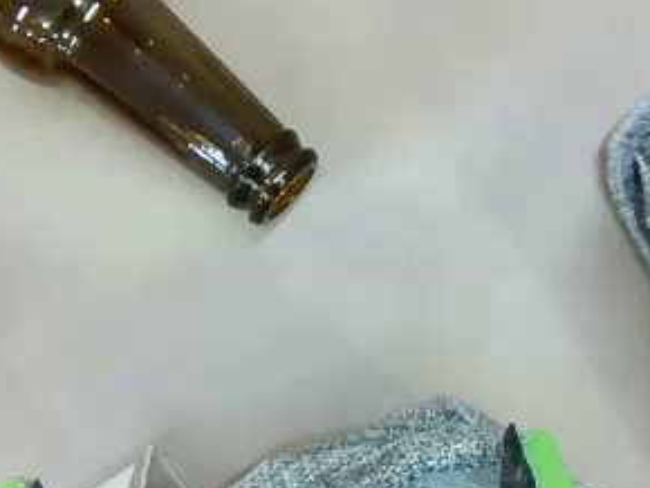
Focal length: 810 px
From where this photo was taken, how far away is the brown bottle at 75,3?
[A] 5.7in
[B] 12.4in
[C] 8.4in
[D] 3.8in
[C] 8.4in
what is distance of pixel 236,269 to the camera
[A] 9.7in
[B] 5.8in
[A] 9.7in
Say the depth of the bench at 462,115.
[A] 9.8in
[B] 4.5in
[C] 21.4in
[A] 9.8in
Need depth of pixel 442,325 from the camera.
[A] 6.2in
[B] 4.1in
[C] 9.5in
[C] 9.5in
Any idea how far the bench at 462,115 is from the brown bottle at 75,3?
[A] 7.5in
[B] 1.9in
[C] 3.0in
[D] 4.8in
[D] 4.8in
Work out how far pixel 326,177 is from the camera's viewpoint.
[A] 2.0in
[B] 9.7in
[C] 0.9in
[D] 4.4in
[B] 9.7in
